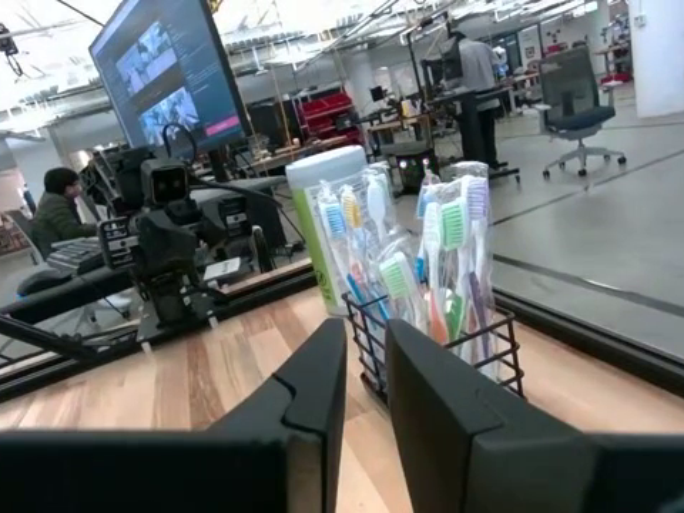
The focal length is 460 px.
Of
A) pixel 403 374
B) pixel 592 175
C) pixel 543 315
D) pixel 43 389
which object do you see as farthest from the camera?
pixel 592 175

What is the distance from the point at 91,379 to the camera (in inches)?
25.46

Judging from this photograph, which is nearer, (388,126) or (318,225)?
(318,225)

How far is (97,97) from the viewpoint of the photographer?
15.741 ft

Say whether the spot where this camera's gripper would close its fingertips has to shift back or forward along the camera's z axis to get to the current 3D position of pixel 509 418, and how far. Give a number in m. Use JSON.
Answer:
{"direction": "back", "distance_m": 0.048}

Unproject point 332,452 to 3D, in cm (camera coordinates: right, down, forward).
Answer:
(-0.2, 3.1, 7.3)

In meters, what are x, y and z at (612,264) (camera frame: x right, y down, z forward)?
(1.413, 0.041, 2.477)

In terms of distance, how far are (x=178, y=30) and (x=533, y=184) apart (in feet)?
13.02

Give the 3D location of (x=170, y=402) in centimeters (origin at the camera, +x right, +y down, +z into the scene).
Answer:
(-20.1, 17.1, 52.9)

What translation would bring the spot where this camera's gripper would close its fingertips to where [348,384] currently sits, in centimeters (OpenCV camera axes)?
(0.0, 11.1, 36.2)

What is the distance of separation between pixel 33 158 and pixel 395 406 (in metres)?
5.75

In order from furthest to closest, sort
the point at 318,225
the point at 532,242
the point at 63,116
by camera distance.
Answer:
the point at 63,116 → the point at 532,242 → the point at 318,225

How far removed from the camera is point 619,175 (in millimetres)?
3917

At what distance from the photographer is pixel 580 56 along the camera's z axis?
4.17 metres

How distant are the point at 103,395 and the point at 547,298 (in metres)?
2.17

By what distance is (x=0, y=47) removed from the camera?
419.7 centimetres

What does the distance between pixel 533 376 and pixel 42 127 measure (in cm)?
558.7

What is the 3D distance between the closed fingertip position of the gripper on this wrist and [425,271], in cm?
21.7

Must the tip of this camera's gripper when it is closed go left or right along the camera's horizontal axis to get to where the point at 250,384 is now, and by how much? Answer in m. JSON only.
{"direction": "left", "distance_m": 0.111}

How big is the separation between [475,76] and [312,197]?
4.16 meters

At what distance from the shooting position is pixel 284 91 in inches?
213.26

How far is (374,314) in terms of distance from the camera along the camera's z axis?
398 millimetres

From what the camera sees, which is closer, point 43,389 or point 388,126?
point 43,389

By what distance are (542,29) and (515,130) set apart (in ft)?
4.05

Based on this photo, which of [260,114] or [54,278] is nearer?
[54,278]

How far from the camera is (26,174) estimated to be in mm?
4699

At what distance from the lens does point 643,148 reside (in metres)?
4.54
